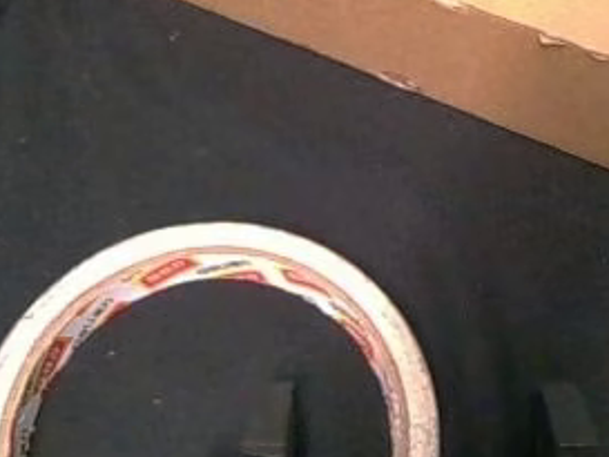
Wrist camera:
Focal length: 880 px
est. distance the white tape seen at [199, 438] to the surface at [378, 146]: 8.2 centimetres
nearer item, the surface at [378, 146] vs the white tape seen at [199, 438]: The white tape seen at [199, 438]
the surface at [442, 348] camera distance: 19.4 centimetres
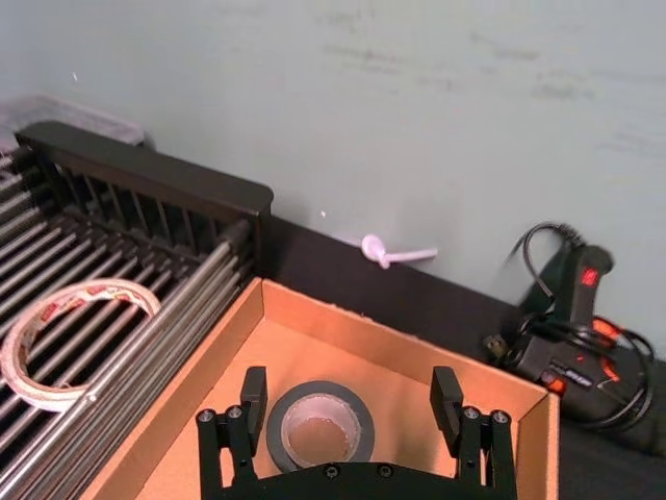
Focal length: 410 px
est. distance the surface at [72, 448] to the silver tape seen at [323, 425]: 13.2 centimetres
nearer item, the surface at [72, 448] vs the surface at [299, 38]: The surface at [72, 448]
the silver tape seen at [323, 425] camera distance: 25.1 centimetres
